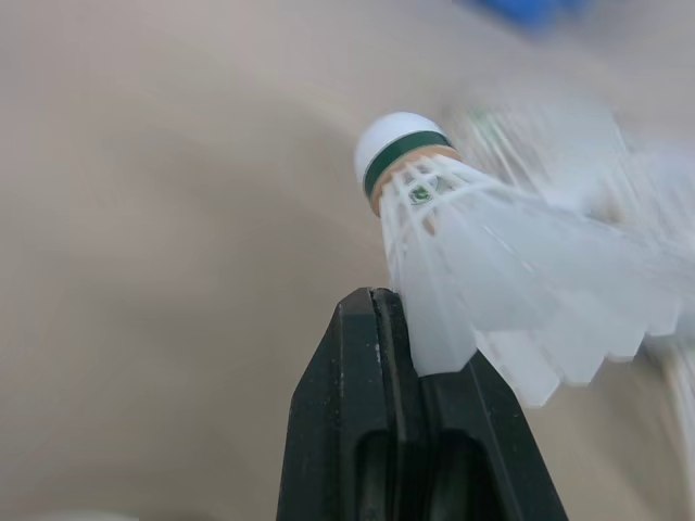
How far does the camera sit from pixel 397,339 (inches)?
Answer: 2.7 inches
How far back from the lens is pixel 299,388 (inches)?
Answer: 2.5 inches
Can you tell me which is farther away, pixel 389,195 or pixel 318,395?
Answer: Pixel 389,195
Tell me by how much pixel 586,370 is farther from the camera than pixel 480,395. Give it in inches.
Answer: 1.5 inches
